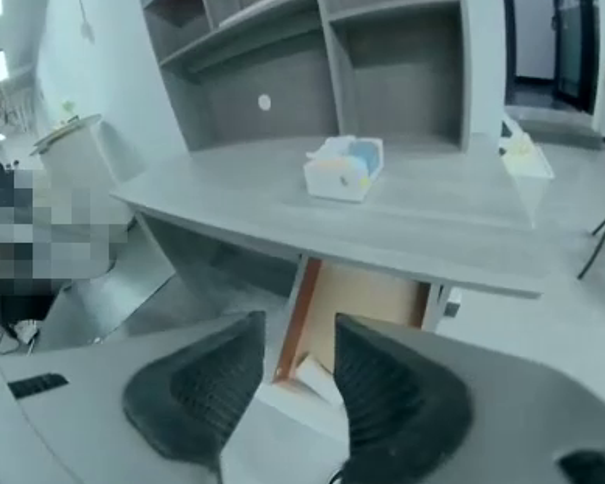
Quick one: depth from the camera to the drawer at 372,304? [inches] 13.2 inches
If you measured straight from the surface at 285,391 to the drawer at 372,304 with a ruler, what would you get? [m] 0.185 metres
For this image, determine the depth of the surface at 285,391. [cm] 33.5 centimetres
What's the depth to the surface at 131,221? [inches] 53.5 inches
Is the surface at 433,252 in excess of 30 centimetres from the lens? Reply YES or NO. NO
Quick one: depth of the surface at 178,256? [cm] 81.0 centimetres
